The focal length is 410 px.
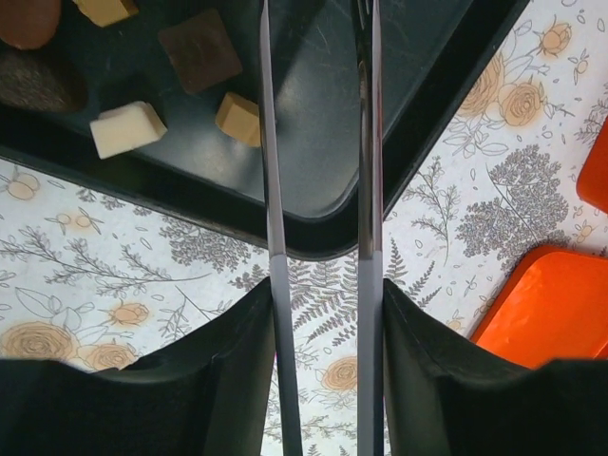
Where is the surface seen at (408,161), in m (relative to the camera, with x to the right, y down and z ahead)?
(0.058, -0.037, 0.223)

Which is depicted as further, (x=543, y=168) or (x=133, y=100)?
(x=543, y=168)

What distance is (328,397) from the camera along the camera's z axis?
0.34 meters

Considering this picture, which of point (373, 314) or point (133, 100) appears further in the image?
point (133, 100)

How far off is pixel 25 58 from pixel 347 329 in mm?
246

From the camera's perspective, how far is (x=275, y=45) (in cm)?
20.0

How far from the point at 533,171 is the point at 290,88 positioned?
7.08 inches

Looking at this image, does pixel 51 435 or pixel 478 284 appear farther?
pixel 478 284

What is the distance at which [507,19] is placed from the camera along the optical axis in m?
0.19

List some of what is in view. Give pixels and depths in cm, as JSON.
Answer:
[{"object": "tray", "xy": [329, 161], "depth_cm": 23.7}]

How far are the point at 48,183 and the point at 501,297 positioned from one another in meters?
0.32

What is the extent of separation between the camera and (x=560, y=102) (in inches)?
9.82

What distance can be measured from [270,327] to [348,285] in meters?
0.17

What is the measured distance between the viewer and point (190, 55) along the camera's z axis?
18.0 cm

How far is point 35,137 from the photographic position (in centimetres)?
18.7

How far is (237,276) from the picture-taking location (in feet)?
0.86

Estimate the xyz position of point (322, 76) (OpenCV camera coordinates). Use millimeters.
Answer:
(10, -78, 212)

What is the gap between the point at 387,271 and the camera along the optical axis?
0.29 meters
